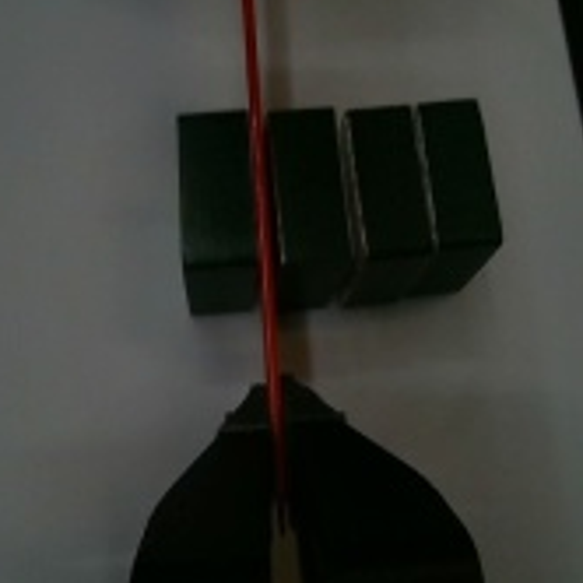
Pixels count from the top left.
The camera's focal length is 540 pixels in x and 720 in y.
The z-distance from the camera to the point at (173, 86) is 0.183 metres.
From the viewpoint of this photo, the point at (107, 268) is 0.165 metres away.
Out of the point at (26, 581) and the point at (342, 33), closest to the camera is the point at (26, 581).
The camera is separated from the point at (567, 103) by 0.207 metres.
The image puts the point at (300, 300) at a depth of 0.161 metres.
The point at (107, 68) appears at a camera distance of 0.181 metres.
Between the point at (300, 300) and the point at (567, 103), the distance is 0.120 metres.
